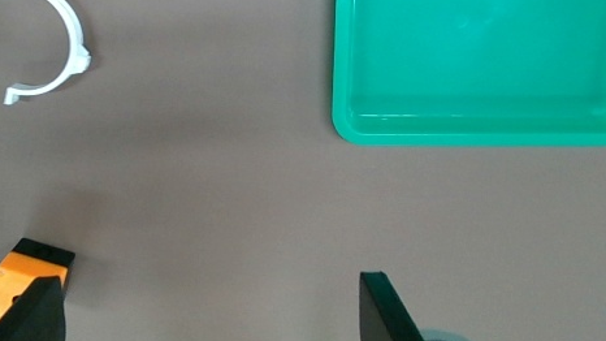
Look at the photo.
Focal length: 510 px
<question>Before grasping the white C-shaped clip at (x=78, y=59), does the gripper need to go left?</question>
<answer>Yes</answer>
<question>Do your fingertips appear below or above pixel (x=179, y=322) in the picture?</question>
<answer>Above</answer>
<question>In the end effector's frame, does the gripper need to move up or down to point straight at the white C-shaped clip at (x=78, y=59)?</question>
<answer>up</answer>
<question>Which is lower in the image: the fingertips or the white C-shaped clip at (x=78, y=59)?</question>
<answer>The fingertips</answer>
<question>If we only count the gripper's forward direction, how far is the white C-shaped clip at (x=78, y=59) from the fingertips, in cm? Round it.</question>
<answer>39</answer>
